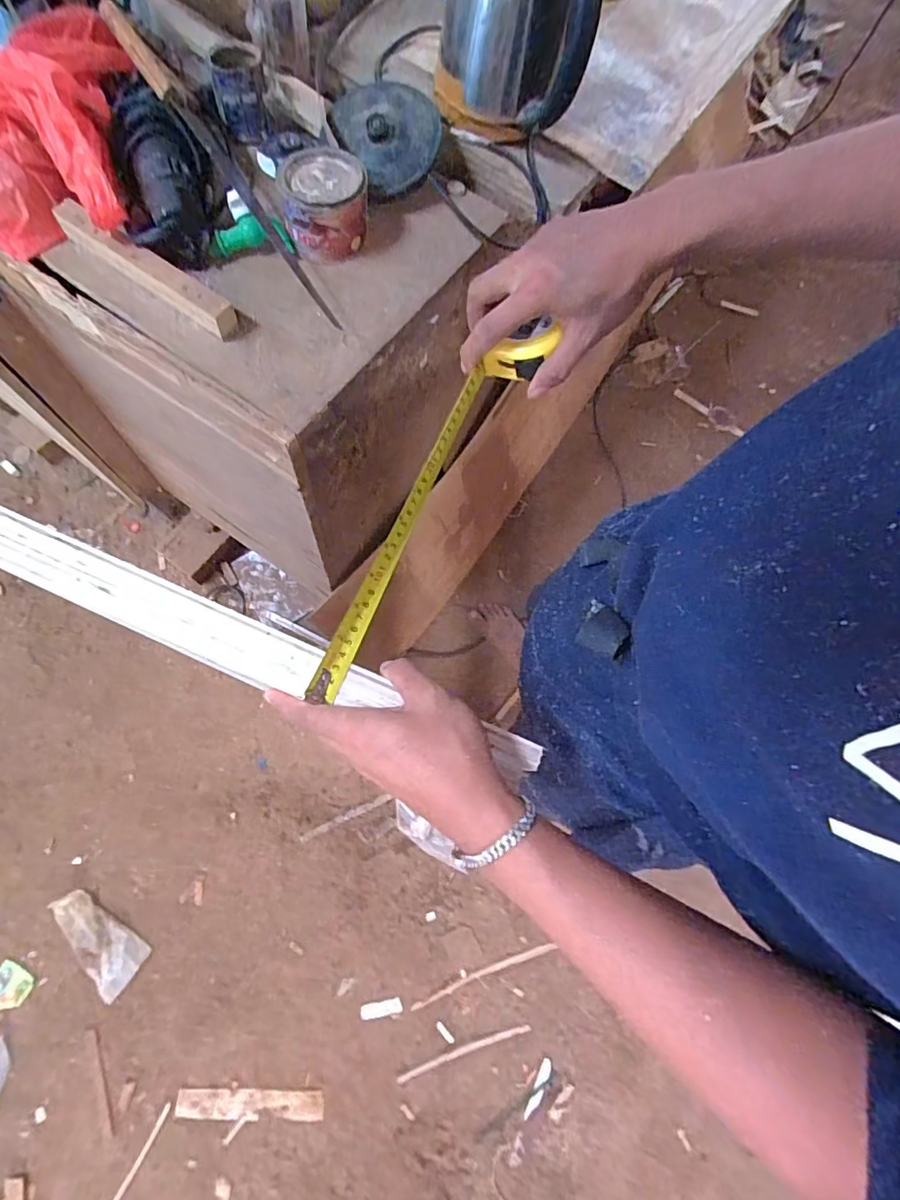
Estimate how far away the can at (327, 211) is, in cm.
59.8
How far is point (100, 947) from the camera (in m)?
1.067
